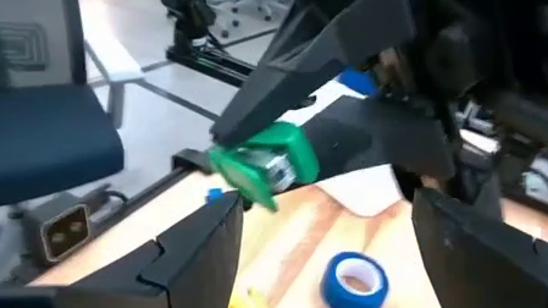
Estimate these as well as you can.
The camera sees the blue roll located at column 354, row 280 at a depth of 0.384 metres.
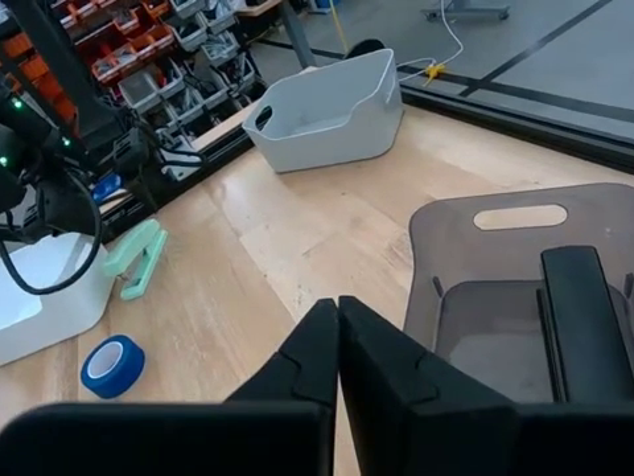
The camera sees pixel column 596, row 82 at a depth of 1.879 metres.
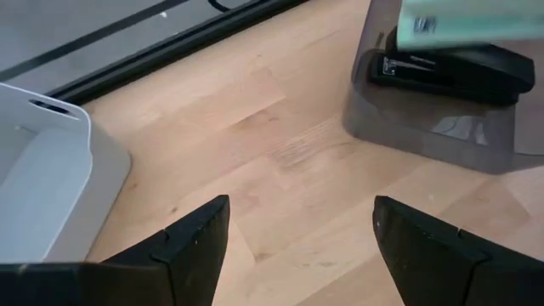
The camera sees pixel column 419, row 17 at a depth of 0.255 metres.
